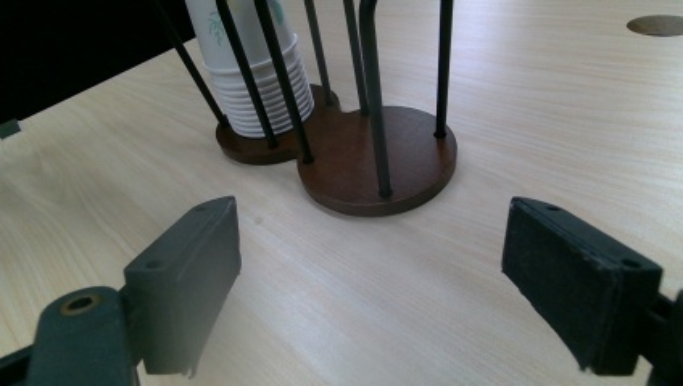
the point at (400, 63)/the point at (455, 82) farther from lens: point at (400, 63)
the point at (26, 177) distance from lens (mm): 322
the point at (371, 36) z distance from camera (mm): 137
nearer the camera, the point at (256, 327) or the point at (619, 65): point at (256, 327)
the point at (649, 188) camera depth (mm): 187
